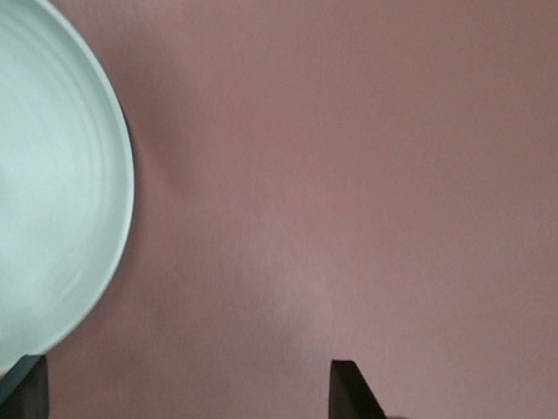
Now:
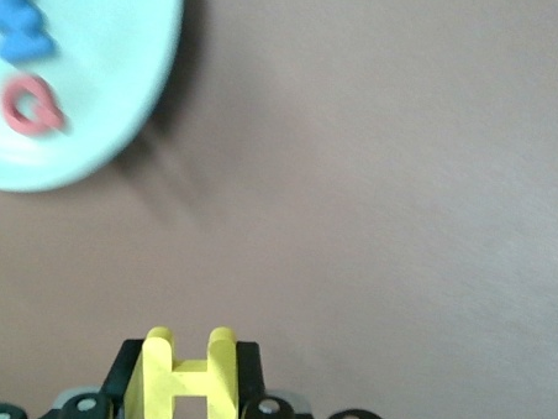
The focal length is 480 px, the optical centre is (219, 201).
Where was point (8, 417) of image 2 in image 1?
on the gripper
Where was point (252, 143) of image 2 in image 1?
[170, 332]
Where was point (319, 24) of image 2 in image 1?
[242, 238]
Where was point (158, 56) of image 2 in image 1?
[101, 270]
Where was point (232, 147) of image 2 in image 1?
[151, 334]
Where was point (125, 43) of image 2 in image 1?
[53, 237]
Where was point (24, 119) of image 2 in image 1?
out of view
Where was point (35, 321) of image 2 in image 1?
out of view
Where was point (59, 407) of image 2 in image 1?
on the gripper
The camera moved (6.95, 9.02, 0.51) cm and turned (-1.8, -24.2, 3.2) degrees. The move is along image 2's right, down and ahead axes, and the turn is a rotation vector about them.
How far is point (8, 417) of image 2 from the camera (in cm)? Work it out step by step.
Match in image 1: it moves with the camera, so can't triangulate
Depth ≈ 10.9 cm
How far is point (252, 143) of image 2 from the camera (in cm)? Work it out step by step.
Match in image 1: (170, 332)
Lens distortion: small
Corrected for the turn = (170, 332) rotated by (1.8, 24.2, -3.2) degrees = (385, 319)
Disparity in y = 319 - 143 = 176 px
Pixels from centre = 319 - 201 = 118 px
Depth = (focal length × move down - pixels from centre × move ahead) / disparity = (480 × 9.02 - 118 × 0.51) / 176 = (4329.6 - 60.18) / 176 = 4269.42 / 176 = 24.3 cm
